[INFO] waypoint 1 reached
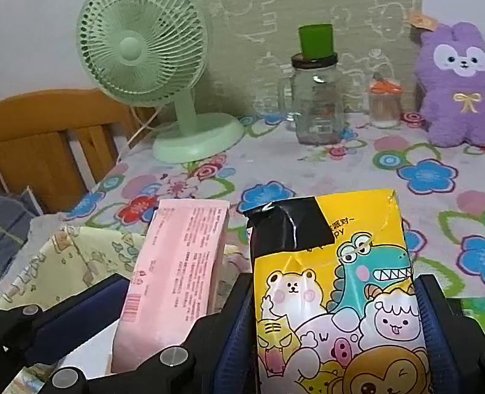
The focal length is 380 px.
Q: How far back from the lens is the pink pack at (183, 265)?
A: About 16.3 centimeters.
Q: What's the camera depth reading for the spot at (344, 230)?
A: About 10.6 centimeters.
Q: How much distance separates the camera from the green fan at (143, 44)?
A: About 49.3 centimeters.
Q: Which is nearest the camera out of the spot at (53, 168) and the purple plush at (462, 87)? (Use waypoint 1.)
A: The purple plush at (462, 87).
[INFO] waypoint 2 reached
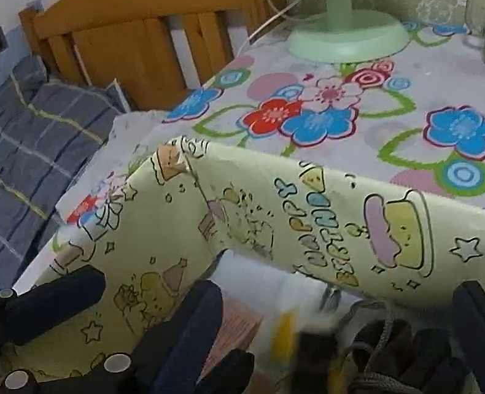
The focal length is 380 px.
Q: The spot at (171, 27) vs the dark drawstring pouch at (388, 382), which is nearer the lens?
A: The dark drawstring pouch at (388, 382).
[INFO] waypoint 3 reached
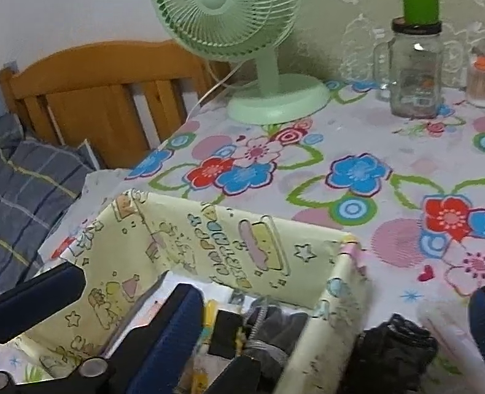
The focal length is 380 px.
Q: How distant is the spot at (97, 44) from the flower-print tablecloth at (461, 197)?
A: About 87.1 centimeters.
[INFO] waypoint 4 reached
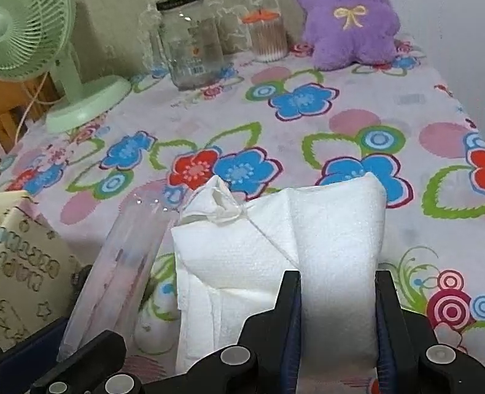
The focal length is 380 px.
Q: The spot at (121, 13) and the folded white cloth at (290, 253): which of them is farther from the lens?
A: The spot at (121, 13).
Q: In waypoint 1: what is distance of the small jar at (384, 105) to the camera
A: About 59.0 centimeters.
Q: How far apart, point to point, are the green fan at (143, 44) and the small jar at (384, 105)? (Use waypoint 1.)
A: About 39.8 centimeters.
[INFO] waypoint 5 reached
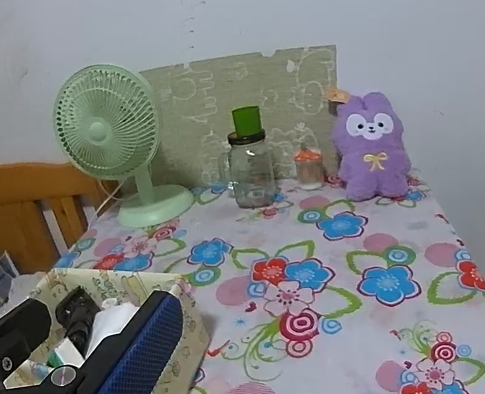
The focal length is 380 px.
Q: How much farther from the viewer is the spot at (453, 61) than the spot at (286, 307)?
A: About 22.0 centimeters.
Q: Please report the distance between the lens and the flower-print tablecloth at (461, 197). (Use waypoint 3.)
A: About 35.2 centimeters.
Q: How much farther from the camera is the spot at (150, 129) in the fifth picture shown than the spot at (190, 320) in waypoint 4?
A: 51.3 centimeters.
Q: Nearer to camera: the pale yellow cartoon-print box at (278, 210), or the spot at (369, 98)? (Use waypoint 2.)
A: The pale yellow cartoon-print box at (278, 210).
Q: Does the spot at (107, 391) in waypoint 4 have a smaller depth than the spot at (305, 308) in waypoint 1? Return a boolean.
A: True
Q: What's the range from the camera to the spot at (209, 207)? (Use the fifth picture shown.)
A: About 78.0 centimeters.
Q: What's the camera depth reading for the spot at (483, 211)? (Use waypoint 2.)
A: About 12.4 centimeters.
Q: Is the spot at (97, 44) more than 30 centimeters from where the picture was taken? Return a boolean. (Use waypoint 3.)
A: True
